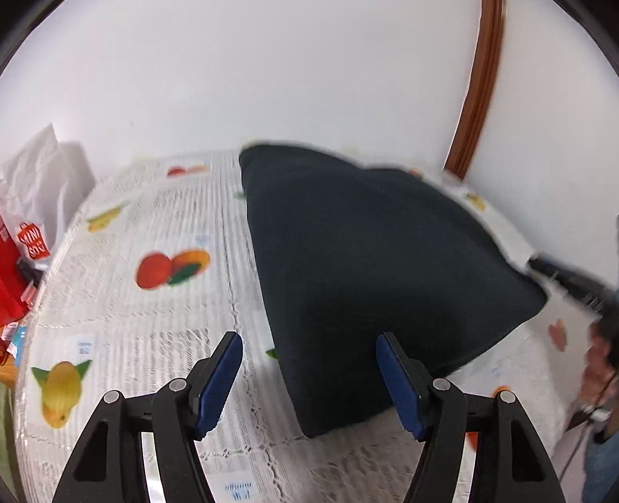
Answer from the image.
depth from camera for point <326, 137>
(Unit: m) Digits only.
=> 0.523
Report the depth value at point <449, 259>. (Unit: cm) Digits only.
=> 14.7
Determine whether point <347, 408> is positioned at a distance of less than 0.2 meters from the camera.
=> Yep.
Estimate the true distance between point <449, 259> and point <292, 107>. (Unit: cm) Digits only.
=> 45.5
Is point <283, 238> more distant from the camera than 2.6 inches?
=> Yep.
